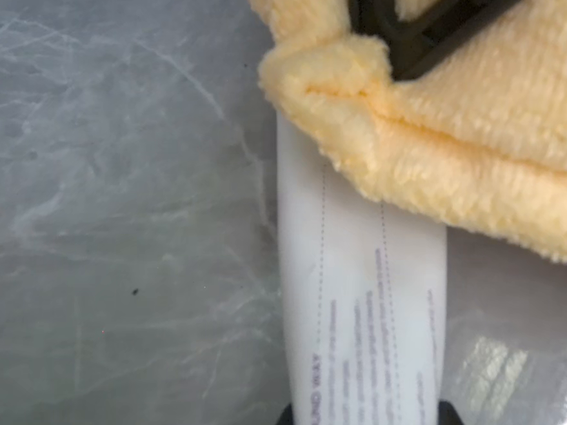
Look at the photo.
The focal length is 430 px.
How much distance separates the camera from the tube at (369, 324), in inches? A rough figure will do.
About 4in.
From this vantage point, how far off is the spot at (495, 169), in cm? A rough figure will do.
8cm.
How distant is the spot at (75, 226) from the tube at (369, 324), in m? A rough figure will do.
My estimate is 0.08m.
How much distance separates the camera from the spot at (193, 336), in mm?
Looks like 114mm.
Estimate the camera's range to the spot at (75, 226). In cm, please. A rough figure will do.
It's about 13cm away.
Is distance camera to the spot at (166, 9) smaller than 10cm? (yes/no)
No
